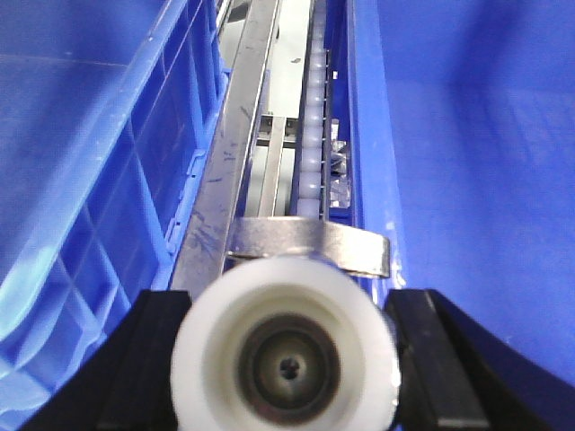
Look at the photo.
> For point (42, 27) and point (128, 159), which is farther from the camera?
point (42, 27)
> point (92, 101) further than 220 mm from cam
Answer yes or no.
yes
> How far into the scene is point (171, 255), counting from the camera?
380 mm
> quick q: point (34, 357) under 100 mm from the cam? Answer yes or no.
no
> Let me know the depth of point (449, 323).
91 mm
